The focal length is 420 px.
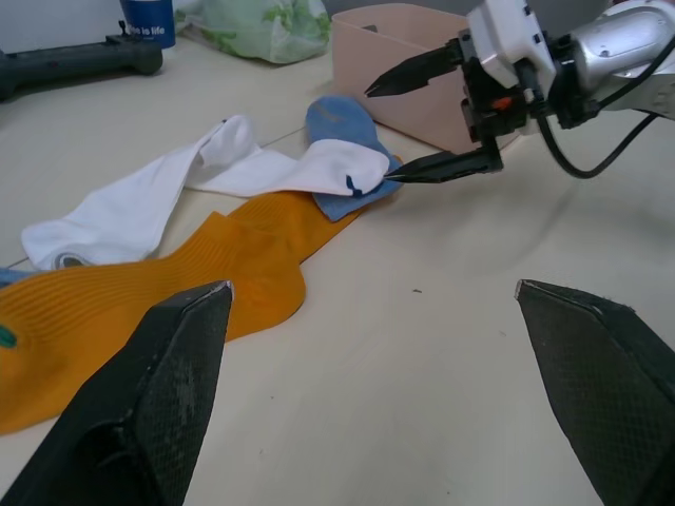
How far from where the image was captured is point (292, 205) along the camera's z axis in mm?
337

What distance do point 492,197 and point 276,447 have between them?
290 millimetres

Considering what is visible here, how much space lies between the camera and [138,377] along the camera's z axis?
61mm

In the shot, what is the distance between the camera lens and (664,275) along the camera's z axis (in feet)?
1.054

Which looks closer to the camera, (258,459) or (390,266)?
(258,459)

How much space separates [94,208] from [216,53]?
406 millimetres

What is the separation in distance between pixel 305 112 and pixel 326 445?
0.391 meters

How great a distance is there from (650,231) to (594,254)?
7.6cm

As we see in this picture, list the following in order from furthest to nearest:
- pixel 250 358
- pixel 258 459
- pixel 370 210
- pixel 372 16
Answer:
1. pixel 372 16
2. pixel 370 210
3. pixel 250 358
4. pixel 258 459

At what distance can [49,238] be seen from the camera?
1.006ft

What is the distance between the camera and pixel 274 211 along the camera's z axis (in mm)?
329

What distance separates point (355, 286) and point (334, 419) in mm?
99

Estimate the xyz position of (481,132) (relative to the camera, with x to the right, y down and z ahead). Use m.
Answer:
(0.100, -0.084, 0.287)

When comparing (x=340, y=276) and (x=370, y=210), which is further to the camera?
(x=370, y=210)

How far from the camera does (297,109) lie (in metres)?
0.503

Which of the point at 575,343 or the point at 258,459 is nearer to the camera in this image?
the point at 575,343

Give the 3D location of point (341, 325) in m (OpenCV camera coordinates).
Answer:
(0.003, 0.047, 0.267)

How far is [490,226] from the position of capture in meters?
0.355

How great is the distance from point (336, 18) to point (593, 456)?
1.687 feet

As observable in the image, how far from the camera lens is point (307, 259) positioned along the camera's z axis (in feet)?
1.022

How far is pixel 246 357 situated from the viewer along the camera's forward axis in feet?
0.807

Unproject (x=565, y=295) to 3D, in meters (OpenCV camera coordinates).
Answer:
(0.047, 0.009, 0.085)

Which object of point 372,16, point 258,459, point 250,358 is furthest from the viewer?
point 372,16
